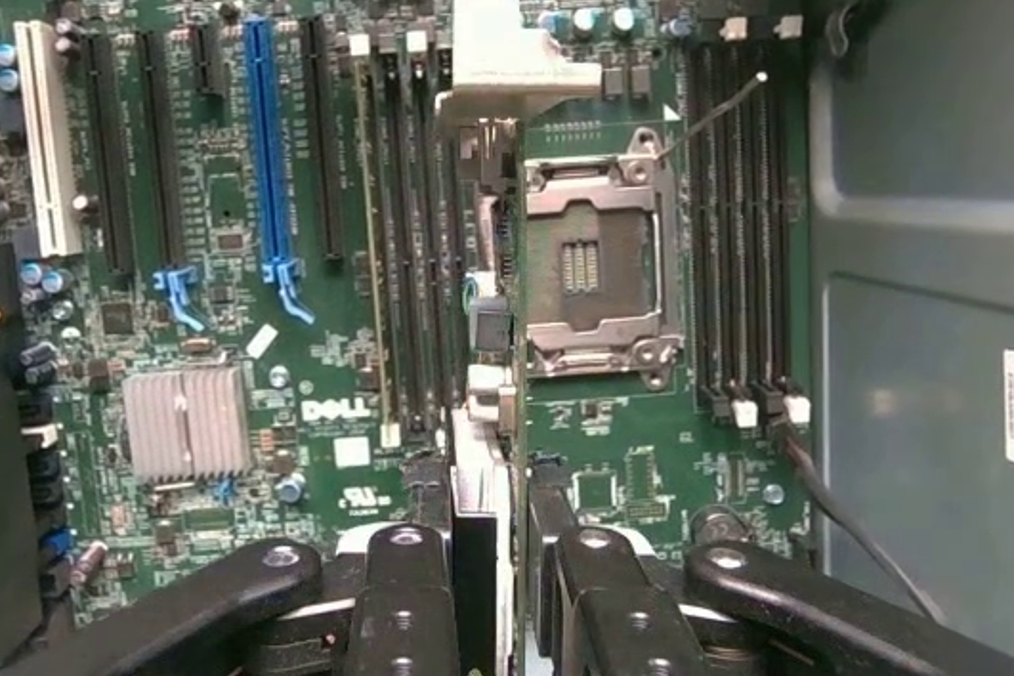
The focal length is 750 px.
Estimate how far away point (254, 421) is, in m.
0.30
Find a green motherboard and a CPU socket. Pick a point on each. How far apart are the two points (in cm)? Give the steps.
Green motherboard: pixel (178, 306), depth ~ 28.0 cm
CPU socket: pixel (602, 277), depth ~ 29.1 cm
Gap in the image plane ~ 16.1 cm
Depth gap = 29.1 - 28.0 = 1.1 cm
Total distance = sqrt(gap in the image plane**2 + depth gap**2) = sqrt(16.1**2 + 1.1**2) = 16.1 cm
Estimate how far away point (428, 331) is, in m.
0.29
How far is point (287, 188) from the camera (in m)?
0.29
